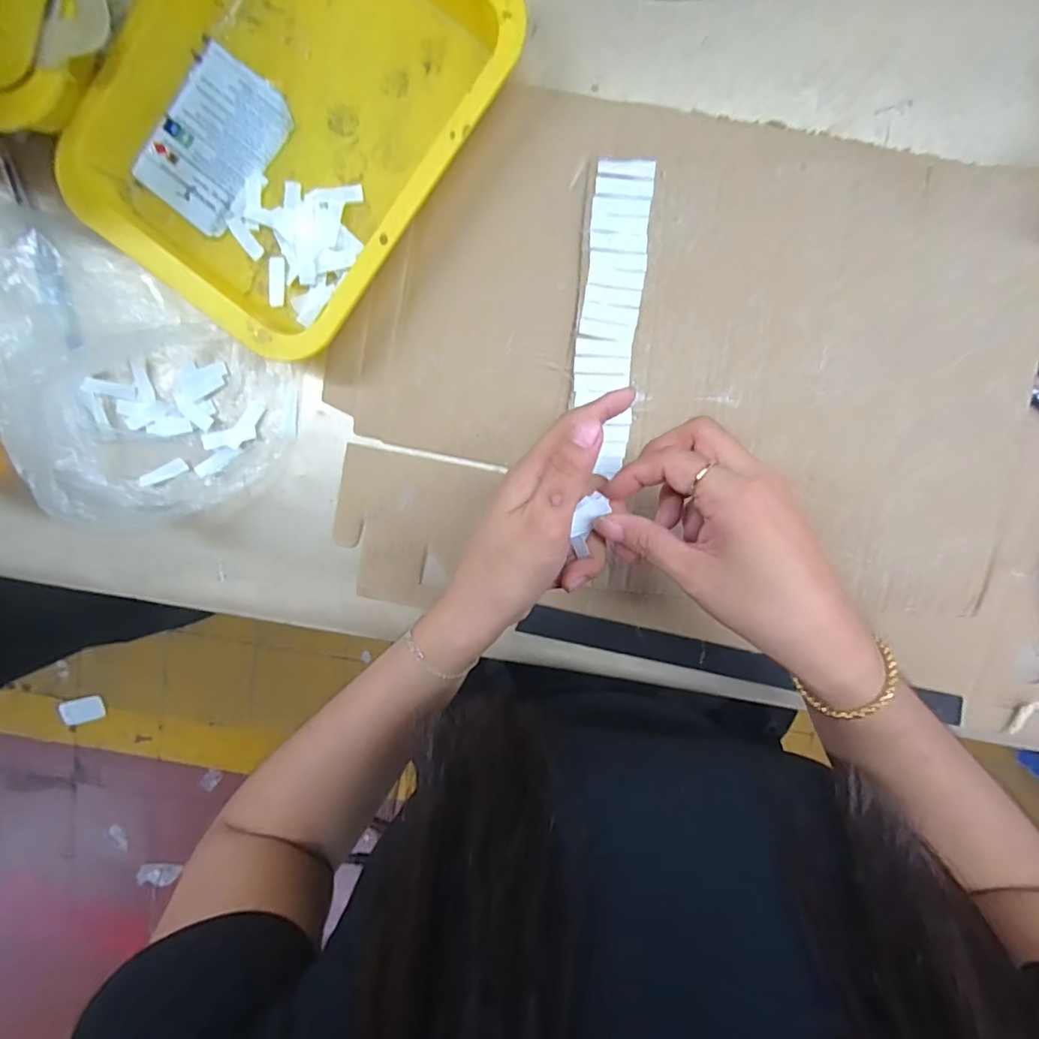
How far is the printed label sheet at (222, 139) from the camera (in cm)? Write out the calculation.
Endpoints: (258, 75), (168, 207)
Real size ≈ 10.5 cm
Size in pixels = √((258 − 168)² + (207 − 75)²) = 160 px
Focal length ≈ 550 px
Depth = focal length × real size / size in pixels = 550 × 10.5 / 160 = 36.1 cm
